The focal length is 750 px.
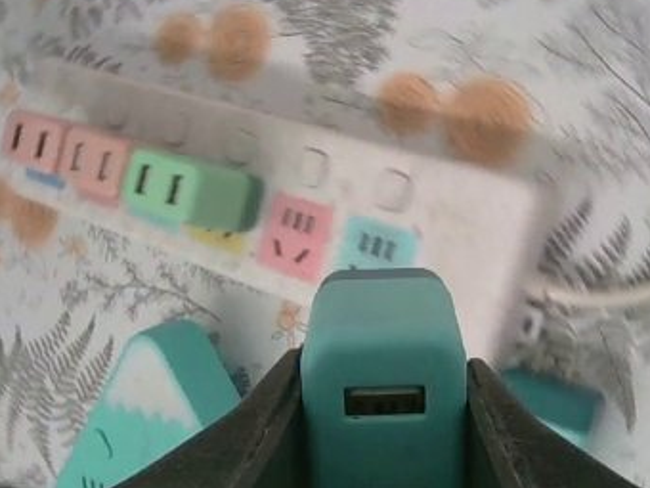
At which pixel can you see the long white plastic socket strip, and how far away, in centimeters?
[299, 192], 33.7 centimeters

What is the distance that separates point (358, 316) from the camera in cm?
12.3

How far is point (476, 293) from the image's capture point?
289mm

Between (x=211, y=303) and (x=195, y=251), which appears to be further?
(x=211, y=303)

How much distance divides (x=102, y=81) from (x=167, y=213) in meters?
0.128

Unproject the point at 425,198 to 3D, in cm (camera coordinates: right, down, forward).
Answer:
(4.1, -1.8, 30.3)

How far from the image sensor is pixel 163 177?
0.317 m

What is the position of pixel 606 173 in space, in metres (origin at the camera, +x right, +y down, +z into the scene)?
(0.113, -0.029, 0.294)

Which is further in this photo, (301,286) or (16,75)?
(16,75)

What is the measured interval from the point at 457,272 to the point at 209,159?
138 mm

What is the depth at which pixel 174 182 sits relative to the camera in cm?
31.4

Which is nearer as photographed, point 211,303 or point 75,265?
point 211,303

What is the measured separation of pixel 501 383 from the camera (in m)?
0.121

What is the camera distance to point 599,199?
0.969 ft

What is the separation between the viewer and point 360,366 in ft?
0.379

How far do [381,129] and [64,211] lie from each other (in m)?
0.184

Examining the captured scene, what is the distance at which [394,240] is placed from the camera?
310mm

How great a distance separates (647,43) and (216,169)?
0.180m
